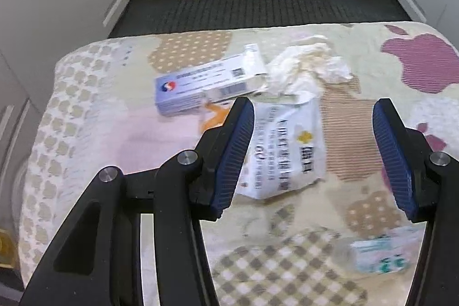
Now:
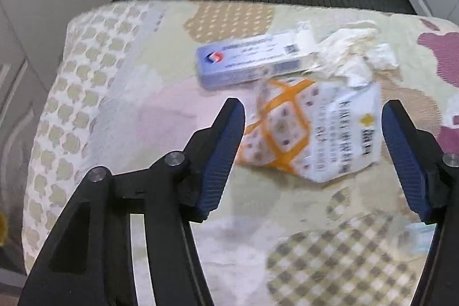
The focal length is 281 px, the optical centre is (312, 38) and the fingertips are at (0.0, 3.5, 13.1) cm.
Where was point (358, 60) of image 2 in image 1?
[309, 76]
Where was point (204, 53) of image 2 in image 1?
[160, 83]
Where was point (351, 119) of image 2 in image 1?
[289, 137]
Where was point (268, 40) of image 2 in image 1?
[218, 66]
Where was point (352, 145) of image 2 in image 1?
[290, 162]
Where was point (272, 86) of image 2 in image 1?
[207, 110]
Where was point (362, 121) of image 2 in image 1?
[300, 138]
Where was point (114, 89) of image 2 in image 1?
[89, 120]
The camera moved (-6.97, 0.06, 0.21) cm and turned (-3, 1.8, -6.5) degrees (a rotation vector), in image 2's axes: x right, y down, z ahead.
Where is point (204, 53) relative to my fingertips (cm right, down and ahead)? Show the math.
Match in image 1: (160, 83)
Lens distortion: too large to triangulate
Depth ≈ 26.8 cm
Right of the camera ≈ -10.9 cm
Down from the camera ≈ 1.5 cm
From the fingertips = (right, down, depth) − fingertips = (-10.9, 1.5, 26.8) − (0.0, 3.5, 13.1) = (-10.9, -2.0, 13.7) cm
Between the fingers? no
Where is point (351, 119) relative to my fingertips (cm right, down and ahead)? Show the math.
Match in image 1: (289, 137)
Lens distortion: small
Without the rotation = (289, 137) rotated by (3, -1.8, 6.5) degrees = (270, 117)
Shift in x = 270 − 351 = -81 px
Pixels from centre = 270 − 312 = -42 px
Depth = (focal length × move right − pixels from centre × move ahead) ÷ shift = (281 × (-6.97) − (-42) × 0.21) ÷ (-81) = (-1958.57 − (-8.82)) ÷ (-81) = -1949.75 ÷ (-81) = 24.1 cm
Right of the camera ≈ 3.5 cm
Down from the camera ≈ 7.3 cm
From the fingertips = (right, down, depth) − fingertips = (3.5, 7.3, 24.1) − (0.0, 3.5, 13.1) = (3.5, 3.8, 11.0) cm
Between the fingers? no
